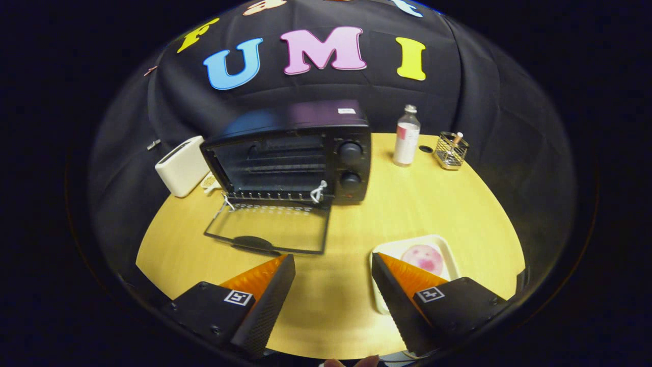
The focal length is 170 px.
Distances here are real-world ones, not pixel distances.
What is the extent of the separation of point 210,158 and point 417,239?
43.9 cm

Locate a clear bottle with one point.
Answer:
(407, 138)

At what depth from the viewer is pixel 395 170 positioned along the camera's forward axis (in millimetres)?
429

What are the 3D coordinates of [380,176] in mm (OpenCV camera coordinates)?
(128, -40, 417)

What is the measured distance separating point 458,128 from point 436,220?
0.763m

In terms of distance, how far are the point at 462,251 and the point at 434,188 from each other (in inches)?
7.61

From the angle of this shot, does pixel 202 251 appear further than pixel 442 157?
No

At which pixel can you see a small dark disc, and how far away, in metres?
(426,149), 0.500 metres

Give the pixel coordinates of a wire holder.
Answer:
[451, 150]

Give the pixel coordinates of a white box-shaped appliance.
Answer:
(182, 165)

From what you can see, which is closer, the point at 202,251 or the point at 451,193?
the point at 202,251

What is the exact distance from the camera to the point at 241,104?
58.7 cm

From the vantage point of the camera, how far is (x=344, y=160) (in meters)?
0.255

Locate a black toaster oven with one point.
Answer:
(300, 153)

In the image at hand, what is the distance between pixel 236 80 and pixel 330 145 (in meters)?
0.685

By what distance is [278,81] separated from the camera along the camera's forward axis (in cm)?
53.2

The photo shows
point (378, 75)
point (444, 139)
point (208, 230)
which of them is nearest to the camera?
point (208, 230)

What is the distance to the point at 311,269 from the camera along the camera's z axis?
251mm

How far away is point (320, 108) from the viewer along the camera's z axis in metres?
0.294

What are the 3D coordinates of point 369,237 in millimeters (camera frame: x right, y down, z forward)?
(70, 99, 290)

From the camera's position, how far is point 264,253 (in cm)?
27.3

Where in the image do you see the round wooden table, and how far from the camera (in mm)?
(356,218), 327 mm

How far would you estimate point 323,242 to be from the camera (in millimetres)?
287
